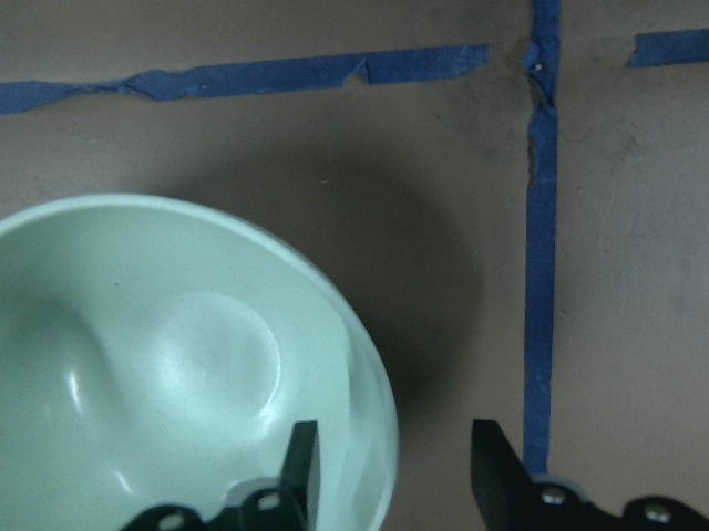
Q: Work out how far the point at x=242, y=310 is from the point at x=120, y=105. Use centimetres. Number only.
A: 7.9
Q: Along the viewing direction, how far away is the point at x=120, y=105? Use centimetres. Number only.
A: 16.8
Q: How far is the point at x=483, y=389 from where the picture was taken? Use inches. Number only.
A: 7.5
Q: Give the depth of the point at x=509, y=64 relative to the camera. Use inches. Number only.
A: 6.4
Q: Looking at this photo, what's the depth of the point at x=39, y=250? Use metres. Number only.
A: 0.143
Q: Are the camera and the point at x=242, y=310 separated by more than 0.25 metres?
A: no
